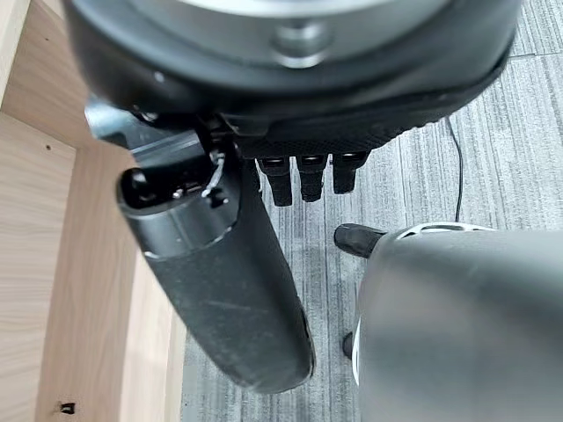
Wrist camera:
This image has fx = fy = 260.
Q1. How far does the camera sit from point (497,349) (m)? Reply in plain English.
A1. Point (497,349) sits 0.105m from the camera.

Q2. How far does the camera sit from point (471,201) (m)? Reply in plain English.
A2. Point (471,201) sits 0.573m from the camera.

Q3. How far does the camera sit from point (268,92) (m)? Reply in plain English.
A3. Point (268,92) sits 0.050m from the camera.

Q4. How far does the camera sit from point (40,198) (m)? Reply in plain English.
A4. Point (40,198) sits 0.596m from the camera.

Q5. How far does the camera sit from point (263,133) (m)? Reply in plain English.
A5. Point (263,133) sits 0.063m from the camera.

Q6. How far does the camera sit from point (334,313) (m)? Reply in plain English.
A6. Point (334,313) sits 0.586m from the camera.

